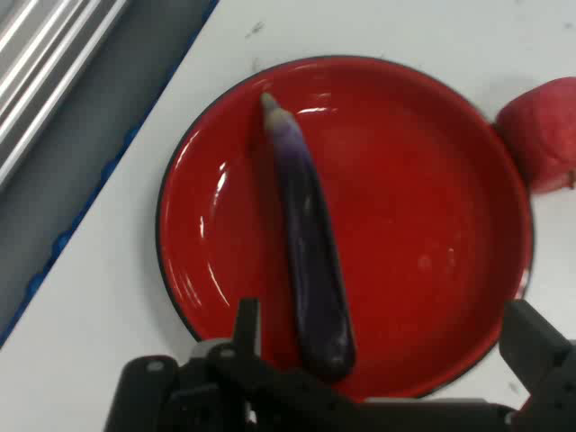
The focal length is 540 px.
Give the depth of the surface at (479,136) relative to the camera. Answer in millimetres. Answer in JSON. Answer: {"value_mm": 379}
How much distance separates the camera from the red apple located at (544,136) in millimetres? Answer in JSON. Answer: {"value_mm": 352}
depth of the dark purple eggplant located at (310,262)
Answer in millimetres. Answer in JSON. Answer: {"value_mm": 351}
depth from camera for the red plate located at (423,207)
Answer in millimetres. Answer in JSON. Answer: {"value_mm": 380}
which of the surface at (451,355) and the surface at (259,46) does the camera see from farther away
Answer in JSON. Answer: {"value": "surface at (259,46)"}
Please tell me the depth of the surface at (492,75) as seen from the camera. Answer in millimetres. Answer in JSON. Answer: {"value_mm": 419}
